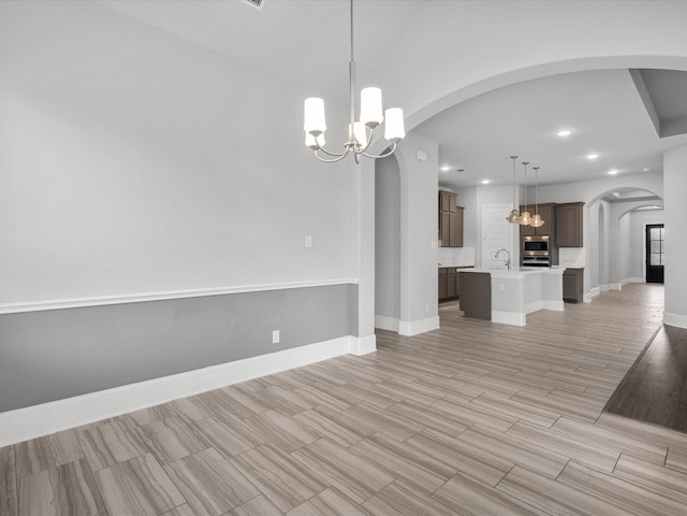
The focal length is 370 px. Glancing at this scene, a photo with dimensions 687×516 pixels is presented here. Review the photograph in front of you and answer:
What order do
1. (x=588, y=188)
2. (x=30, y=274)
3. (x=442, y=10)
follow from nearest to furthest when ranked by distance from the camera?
(x=30, y=274), (x=442, y=10), (x=588, y=188)

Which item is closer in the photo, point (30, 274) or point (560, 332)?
point (30, 274)

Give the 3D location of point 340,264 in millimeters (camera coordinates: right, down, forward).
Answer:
(-32, 84, 4414)

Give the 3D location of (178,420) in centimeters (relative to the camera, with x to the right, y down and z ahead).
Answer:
(-122, 121, 271)

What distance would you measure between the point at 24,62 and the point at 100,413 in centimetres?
249

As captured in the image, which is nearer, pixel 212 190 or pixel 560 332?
pixel 212 190

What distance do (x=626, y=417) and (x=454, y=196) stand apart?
7.16 meters

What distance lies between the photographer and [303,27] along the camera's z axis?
3439mm

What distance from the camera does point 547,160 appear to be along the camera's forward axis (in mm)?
7305

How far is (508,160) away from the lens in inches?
288

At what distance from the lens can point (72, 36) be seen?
2.61m

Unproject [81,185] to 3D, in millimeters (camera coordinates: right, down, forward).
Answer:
(-1907, -526, 2652)

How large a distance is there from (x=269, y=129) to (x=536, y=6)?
2.56 meters

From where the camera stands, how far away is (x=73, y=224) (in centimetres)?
262

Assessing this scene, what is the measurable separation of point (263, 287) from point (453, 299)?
257 inches

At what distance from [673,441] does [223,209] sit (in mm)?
3827

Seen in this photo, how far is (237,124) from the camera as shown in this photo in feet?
11.4

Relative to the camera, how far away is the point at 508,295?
6.42 meters

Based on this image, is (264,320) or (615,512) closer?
(615,512)

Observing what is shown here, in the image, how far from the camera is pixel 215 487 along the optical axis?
1.94 meters

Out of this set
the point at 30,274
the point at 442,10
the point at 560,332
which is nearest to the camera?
the point at 30,274

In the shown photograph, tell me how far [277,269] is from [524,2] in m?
3.25

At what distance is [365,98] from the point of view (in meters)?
2.23
